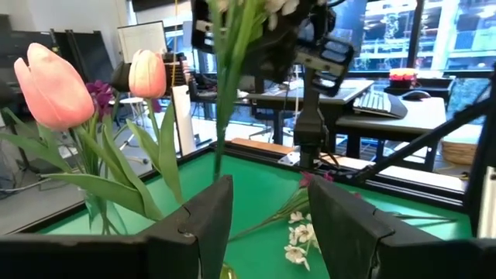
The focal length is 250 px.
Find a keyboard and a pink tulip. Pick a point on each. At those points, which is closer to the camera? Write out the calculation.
Keyboard: at (377, 103), depth ≈ 106.5 cm
Pink tulip: at (147, 72), depth ≈ 25.1 cm
Comparison: 25.1 < 106.5
Answer: pink tulip
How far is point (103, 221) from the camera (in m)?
0.418
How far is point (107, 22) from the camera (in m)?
4.017
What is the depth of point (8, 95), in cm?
251.0
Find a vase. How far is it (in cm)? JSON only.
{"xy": [107, 225], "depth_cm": 42.3}
